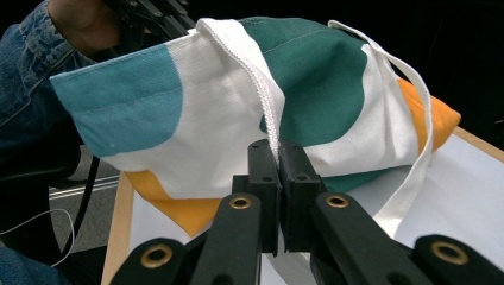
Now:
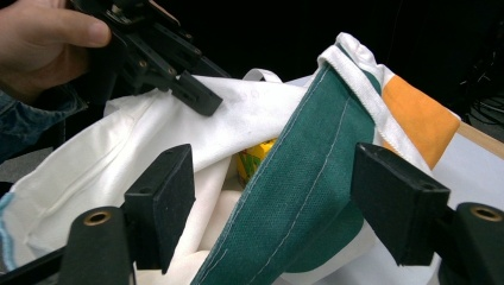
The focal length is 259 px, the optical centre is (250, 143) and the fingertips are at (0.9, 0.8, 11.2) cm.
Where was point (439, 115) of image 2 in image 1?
[440, 107]
